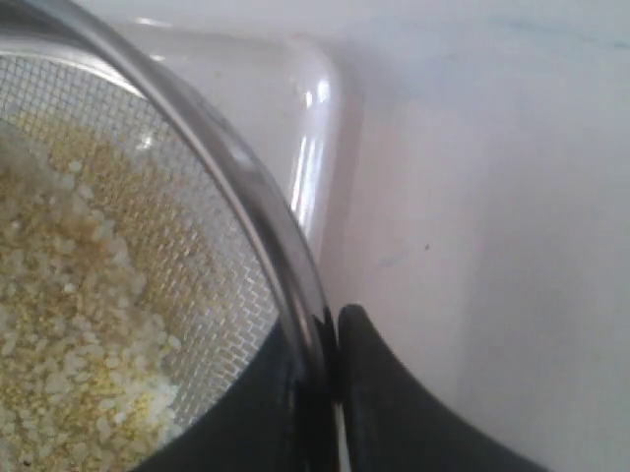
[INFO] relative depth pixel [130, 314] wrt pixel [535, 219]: -37 mm.
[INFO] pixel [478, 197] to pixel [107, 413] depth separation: 41 mm.
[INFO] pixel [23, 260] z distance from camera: 148 mm.
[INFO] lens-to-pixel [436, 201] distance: 189 mm.
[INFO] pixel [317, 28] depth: 195 mm.
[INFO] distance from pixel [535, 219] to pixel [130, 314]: 145 mm.
